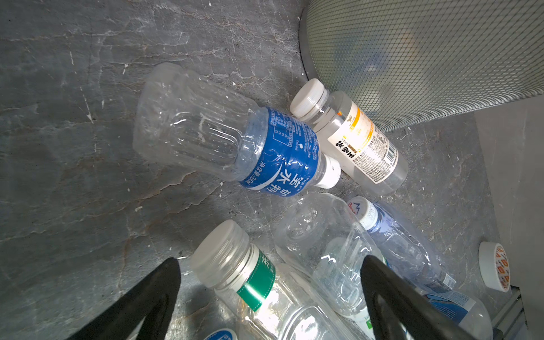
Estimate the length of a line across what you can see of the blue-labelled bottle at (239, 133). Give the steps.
Physical span: about 15.8 cm
Endpoints: (138, 105), (337, 162)
Apparent span = sqrt((337 - 138)^2 + (162 - 105)^2) = 207 px
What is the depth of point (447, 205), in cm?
38.1
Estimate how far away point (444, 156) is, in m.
0.411
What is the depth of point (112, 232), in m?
0.131
